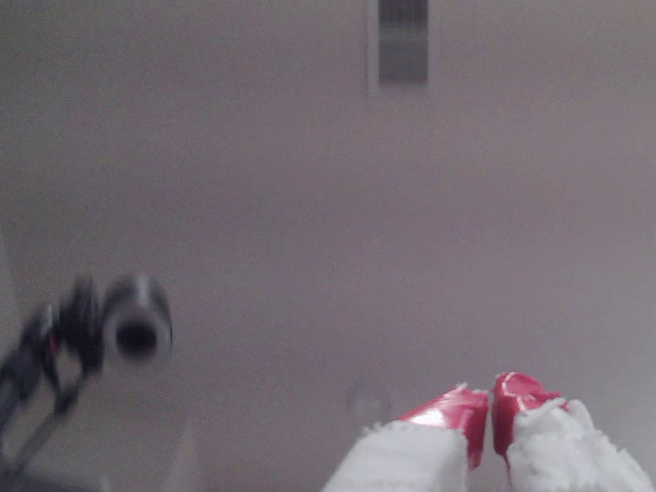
camera-to-point at (471,287) distance (centimetres)	99.8
further back: the point at (459,71) or the point at (599,349)	point at (599,349)
real distance the point at (581,311) to the point at (562,0) (centimetres)	48.6
the point at (562,0) depth (centimetres)	74.9
viewer distance to the point at (581,311) (centimetres)	99.2
the point at (394,1) vs the point at (475,200) nearer	point at (394,1)
